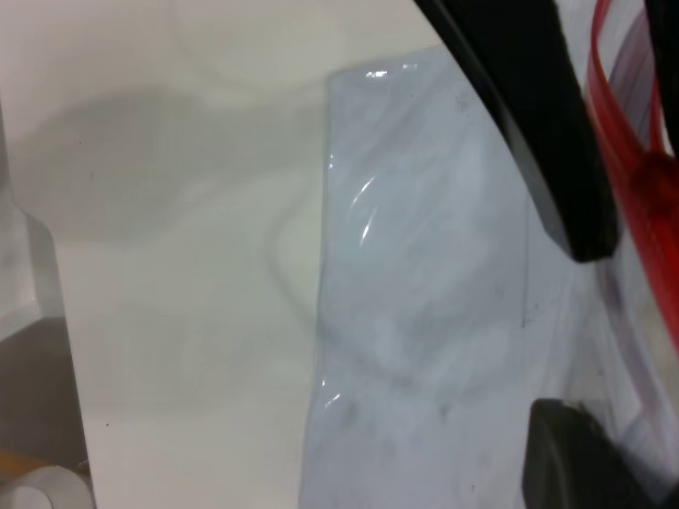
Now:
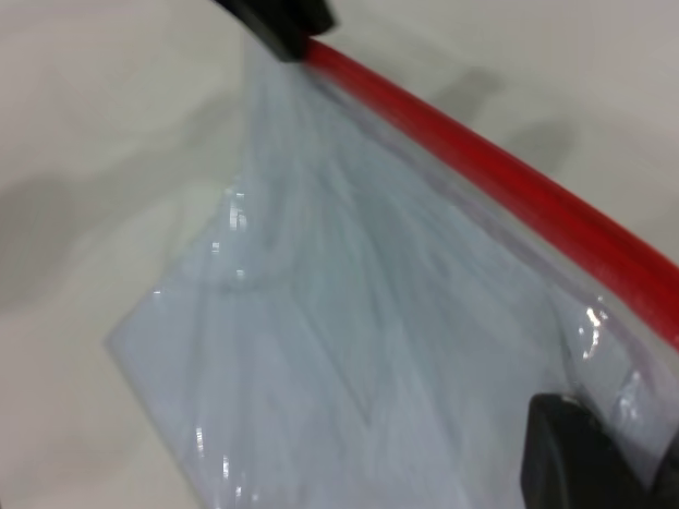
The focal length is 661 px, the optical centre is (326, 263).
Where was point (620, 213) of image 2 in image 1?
out of view
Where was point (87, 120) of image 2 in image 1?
[235, 19]
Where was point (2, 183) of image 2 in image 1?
[130, 68]
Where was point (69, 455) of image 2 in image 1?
[164, 382]
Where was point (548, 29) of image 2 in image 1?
out of view
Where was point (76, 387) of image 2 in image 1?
[182, 311]
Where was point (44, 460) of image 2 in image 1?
[135, 380]
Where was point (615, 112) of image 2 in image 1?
out of view
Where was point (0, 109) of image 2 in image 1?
out of view
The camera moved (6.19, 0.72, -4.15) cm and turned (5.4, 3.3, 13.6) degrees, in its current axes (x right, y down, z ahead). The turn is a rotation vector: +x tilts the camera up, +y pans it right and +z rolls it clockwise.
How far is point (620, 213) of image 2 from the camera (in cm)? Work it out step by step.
Same point in image 1: out of view, so can't triangulate
Depth ≈ 30.3 cm
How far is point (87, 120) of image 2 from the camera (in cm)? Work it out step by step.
Same point in image 1: (235, 19)
Lens distortion: small
With the camera's turn undone = (235, 19) rotated by (-5.4, -3.3, -13.6) degrees = (152, 117)
Parallax in x = 152 - 87 = 65 px
Pixels from centre = 152 - 326 = -174 px
Depth = (focal length * move right - pixels from centre * move ahead) / parallax = (661 * 6.19 - (-174) * (-4.15)) / 65 = (4091.59 - 722.1) / 65 = 3369.49 / 65 = 51.8 cm
